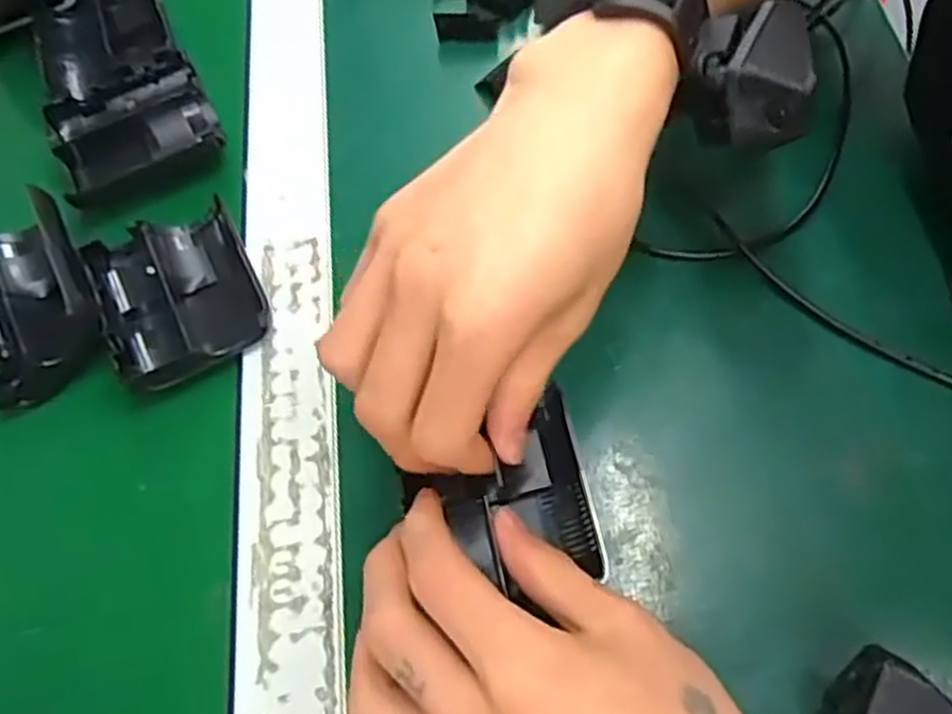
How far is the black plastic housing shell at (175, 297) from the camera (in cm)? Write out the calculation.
Edges: (140, 222), (201, 374)
True size ≈ 7.4 cm
Size in pixels = √((201 - 140)² + (374 - 222)²) = 164 px
Focal length ≈ 780 px
Depth = focal length × true size / size in pixels = 780 × 7.4 / 164 = 35.2 cm
